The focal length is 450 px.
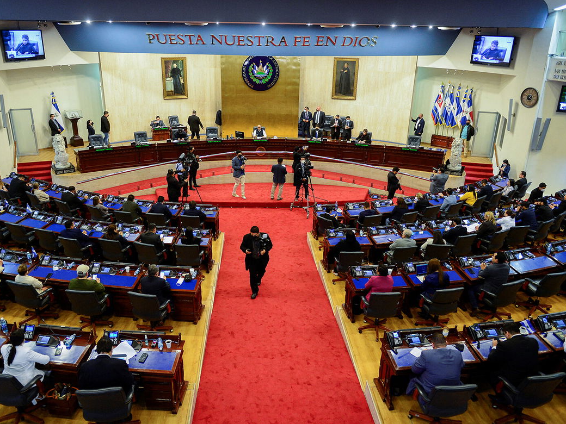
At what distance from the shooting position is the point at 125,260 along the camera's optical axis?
9.25 metres

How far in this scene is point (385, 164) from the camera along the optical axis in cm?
1705

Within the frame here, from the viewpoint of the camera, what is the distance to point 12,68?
48.1ft

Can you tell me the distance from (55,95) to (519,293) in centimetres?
1731

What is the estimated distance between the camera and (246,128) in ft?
66.7

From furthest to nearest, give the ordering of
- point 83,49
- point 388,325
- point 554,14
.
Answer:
point 83,49, point 554,14, point 388,325

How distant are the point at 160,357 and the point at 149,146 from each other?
11.8 metres

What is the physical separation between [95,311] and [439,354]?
17.0 ft

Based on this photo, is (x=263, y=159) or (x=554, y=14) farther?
(x=263, y=159)

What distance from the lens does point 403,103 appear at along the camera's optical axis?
63.2 ft

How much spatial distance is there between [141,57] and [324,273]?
45.3 feet

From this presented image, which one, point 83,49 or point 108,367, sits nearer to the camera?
point 108,367

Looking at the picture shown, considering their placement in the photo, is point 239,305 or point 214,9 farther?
point 214,9

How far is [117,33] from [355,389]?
14715 mm

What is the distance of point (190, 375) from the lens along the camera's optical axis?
652cm

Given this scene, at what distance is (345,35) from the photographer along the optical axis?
638 inches

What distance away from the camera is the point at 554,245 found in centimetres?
934

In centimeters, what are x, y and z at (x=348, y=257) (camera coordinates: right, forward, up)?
(128, 878, -90)

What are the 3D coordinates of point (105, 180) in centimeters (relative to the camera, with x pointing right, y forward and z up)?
(-607, 1509, 109)

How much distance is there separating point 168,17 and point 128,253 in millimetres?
8402

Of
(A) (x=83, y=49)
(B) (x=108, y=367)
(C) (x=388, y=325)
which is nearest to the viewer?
(B) (x=108, y=367)

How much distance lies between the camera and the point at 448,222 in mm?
10419

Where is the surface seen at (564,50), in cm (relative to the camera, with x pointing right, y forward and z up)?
(818, 1328, 471)
